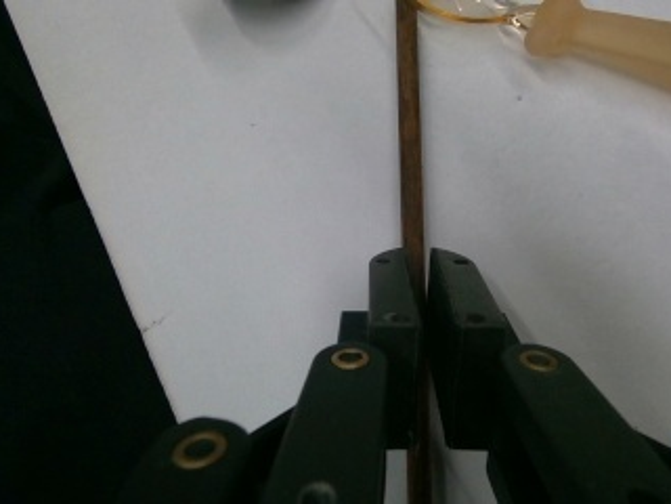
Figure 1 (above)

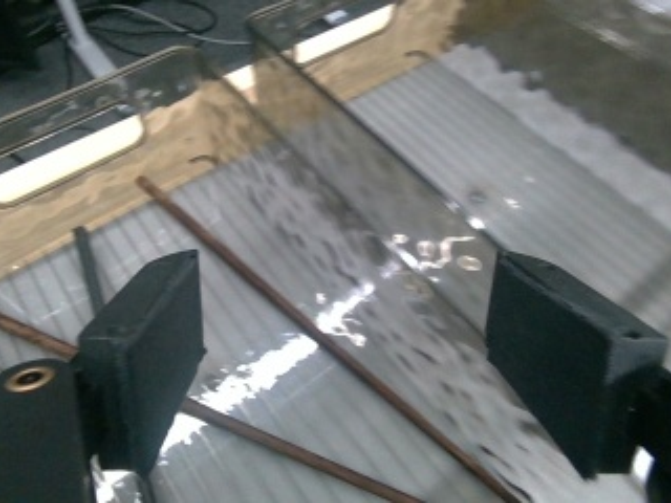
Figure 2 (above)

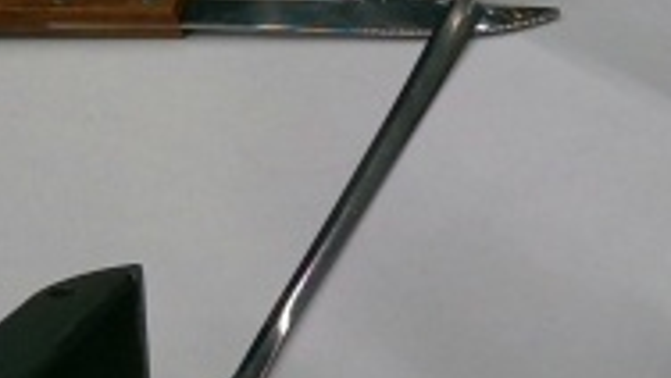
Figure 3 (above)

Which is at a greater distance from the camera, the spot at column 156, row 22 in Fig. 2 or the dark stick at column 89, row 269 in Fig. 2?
The spot at column 156, row 22 in Fig. 2.
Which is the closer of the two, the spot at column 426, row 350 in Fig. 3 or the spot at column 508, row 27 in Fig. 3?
The spot at column 426, row 350 in Fig. 3.
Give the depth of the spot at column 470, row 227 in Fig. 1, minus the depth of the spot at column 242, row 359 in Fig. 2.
-10.5 cm.
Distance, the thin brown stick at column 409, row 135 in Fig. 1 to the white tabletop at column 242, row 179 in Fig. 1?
Approx. 4.7 cm.
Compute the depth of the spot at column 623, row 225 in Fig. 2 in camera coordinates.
Approx. 27.6 cm.
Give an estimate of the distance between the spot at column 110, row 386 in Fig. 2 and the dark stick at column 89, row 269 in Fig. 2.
Approx. 19.4 cm.
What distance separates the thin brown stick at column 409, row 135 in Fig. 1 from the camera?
Approx. 12.2 cm.
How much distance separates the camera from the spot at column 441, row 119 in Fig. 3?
Approx. 19.7 cm.
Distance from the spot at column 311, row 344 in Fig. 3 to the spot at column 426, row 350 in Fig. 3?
Approx. 2.3 cm.
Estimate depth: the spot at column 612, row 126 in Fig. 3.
Approx. 18.9 cm.
